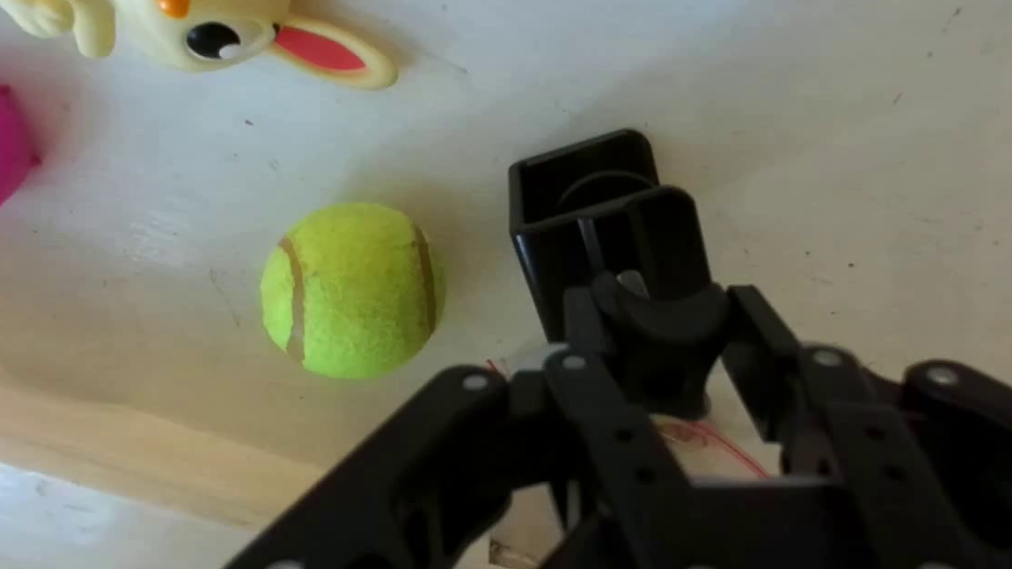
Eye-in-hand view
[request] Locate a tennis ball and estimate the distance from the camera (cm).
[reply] (351, 289), 21.0 centimeters
